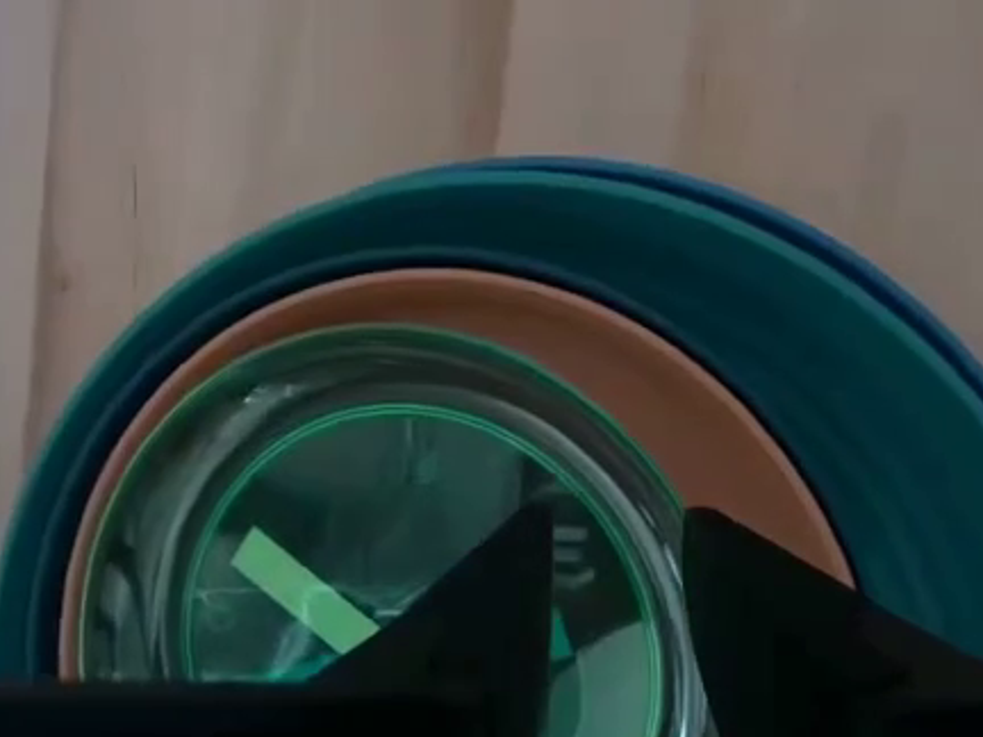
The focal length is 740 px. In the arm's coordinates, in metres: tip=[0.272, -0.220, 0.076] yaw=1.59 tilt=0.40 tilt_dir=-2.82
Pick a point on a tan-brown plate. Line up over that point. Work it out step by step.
Tan-brown plate: pixel (679, 412)
Where the gripper would land: (641, 501)
Error right in the picture ≈ 0.008 m
Error up in the picture ≈ 0.021 m
Picture right, in the arm's axes = (cos(yaw), sin(yaw)) = (cos(1.59), sin(1.59)) = (-0.019, 1.000)
Picture up, in the arm's axes = (-sin(yaw), cos(yaw)) = (-1.000, -0.019)
Move = error right · picture right + error up · picture up = 0.008 · (-0.019, 1.000) + 0.021 · (-1.000, -0.019) = (-0.021, 0.008) m
Goal = tip + move = (0.272, -0.220) + (-0.021, 0.008) = (0.251, -0.212) m
Length of the move = √((-0.021)² + 0.008²) = 0.022 m
Lined up already (within 0.02 m)? 0.022 ≥ 0.02, so no
